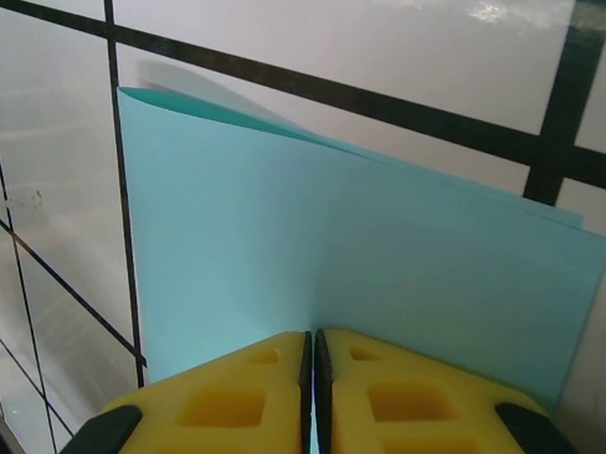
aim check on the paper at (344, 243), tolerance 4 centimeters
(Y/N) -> Y
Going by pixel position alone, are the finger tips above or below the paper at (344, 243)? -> below
